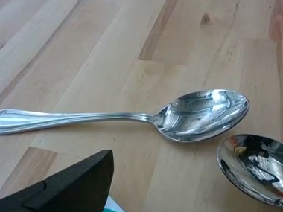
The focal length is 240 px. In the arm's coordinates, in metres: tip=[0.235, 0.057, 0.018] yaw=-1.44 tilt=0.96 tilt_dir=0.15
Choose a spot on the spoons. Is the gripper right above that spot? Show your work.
Spoons: pixel (194, 116)
Spot straight below the gripper: (198, 189)
Offset right in the picture ≈ -0.001 m
Offset up in the picture ≈ 0.041 m
Picture right, in the arm's axes = (cos(yaw), sin(yaw)) = (cos(-1.44), sin(-1.44)) = (0.130, -0.991)
Picture up, in the arm's axes = (-sin(yaw), cos(yaw)) = (0.991, 0.130)
Move = offset right × picture right + offset up × picture up = -0.001 × (0.130, -0.991) + 0.041 × (0.991, 0.130) = (0.041, 0.006) m
Target = tip + move = (0.235, 0.057) + (0.041, 0.006) = (0.276, 0.063) m
Length of the move = √(0.041² + 0.006²) = 0.041 m
Lined up (within 0.02 m)? 0.041 ≥ 0.02, so no
